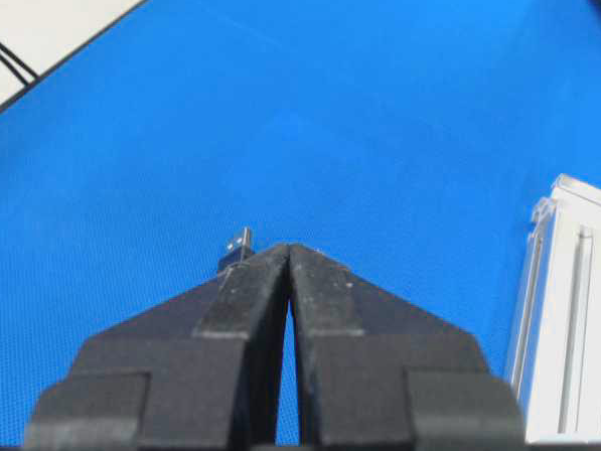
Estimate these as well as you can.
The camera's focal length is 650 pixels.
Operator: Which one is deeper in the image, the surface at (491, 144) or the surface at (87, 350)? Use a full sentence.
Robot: Given the surface at (87, 350) and the surface at (491, 144), the farther one from the lens is the surface at (491, 144).
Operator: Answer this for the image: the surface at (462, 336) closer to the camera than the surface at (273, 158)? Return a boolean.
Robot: true
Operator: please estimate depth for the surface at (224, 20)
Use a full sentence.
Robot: Judging by eye, the surface at (224, 20) is 40.7 centimeters from the camera.
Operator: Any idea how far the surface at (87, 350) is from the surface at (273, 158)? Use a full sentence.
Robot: The distance separating the surface at (87, 350) and the surface at (273, 158) is roughly 24.6 centimeters.
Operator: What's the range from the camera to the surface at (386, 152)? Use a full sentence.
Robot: The surface at (386, 152) lies at roughly 35.1 centimeters from the camera.
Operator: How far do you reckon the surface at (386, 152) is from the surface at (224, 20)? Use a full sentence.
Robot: The real-world distance between the surface at (386, 152) and the surface at (224, 20) is approximately 14.0 centimeters.
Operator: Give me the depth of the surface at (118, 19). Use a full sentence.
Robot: Seen from the camera, the surface at (118, 19) lies at a depth of 38.9 centimeters.
